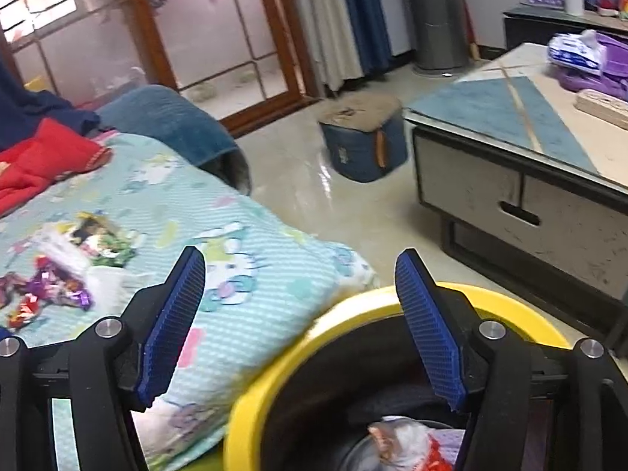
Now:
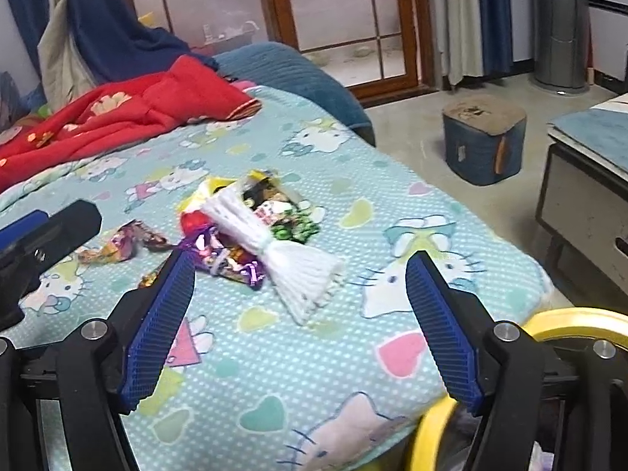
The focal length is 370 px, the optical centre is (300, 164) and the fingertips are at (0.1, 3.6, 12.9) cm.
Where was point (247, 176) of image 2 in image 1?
[78, 218]
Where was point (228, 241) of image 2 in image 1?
[63, 275]
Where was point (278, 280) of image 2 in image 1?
[94, 299]
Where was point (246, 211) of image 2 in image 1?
[70, 247]
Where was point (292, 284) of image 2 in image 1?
[103, 301]
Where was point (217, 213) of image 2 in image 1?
[50, 253]
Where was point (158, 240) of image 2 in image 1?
[22, 284]
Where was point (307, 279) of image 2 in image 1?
[116, 295]
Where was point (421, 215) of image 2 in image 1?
[220, 224]
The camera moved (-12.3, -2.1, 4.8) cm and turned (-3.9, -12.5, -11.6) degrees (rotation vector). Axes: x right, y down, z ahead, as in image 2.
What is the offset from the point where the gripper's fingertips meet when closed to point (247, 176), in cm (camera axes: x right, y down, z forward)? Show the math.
In image 1: (78, 218)
Lens distortion: too large to triangulate
Estimated depth: about 37.1 cm
Right of the camera = (x - centre x) * depth / focal length = (247 - 300) * 37.1 / 370 = -5.3 cm
Down from the camera = (y - centre y) * depth / focal length = (176 - 164) * 37.1 / 370 = 1.2 cm
Offset = (right, down, depth) - fingertips = (-5.3, 1.2, 37.1) - (0.1, 3.6, 12.9) = (-5.4, -2.4, 24.2) cm
Between the fingers? no
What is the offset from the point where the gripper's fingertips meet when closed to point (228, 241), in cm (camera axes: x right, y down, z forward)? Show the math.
In image 1: (63, 275)
Lens distortion: too large to triangulate
Estimated depth: about 31.3 cm
Right of the camera: about -6.3 cm
Down from the camera: about 6.8 cm
Offset = (right, down, depth) - fingertips = (-6.3, 6.8, 31.3) - (0.1, 3.6, 12.9) = (-6.4, 3.2, 18.4) cm
Between the fingers? no
